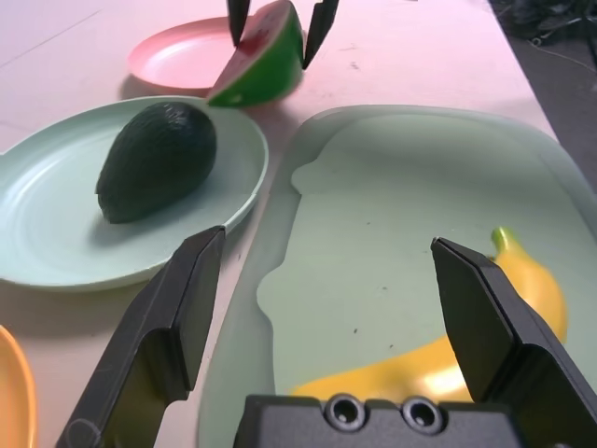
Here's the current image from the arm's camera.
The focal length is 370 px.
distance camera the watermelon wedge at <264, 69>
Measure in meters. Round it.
The depth is 0.28 meters.
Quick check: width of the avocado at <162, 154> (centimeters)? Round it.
5 centimeters
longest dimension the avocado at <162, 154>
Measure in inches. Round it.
Looks like 3 inches.
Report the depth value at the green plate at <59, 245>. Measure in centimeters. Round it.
Depth: 23 centimeters.
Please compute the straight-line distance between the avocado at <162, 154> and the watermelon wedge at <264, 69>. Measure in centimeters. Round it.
About 11 centimeters, straight-line.
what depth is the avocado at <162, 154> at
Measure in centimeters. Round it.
Roughly 22 centimeters from the viewpoint.
